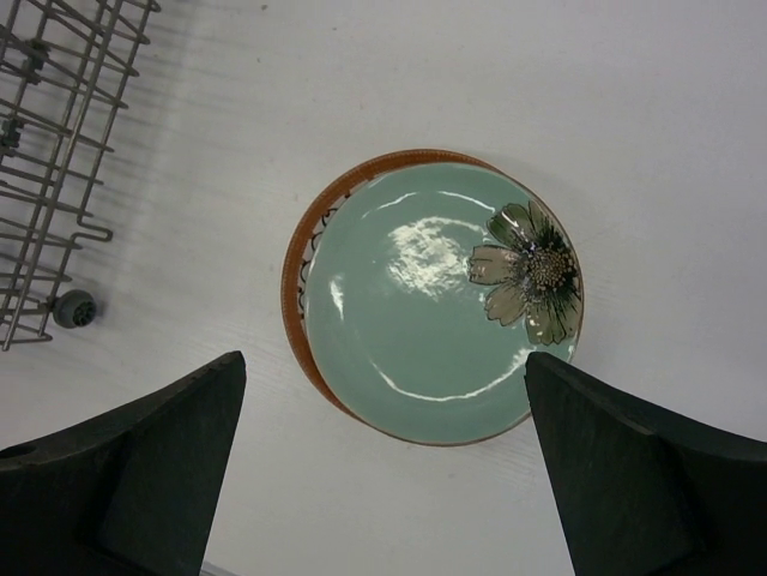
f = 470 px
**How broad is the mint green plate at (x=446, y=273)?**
19.0 cm

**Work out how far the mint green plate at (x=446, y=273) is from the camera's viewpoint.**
32.7 cm

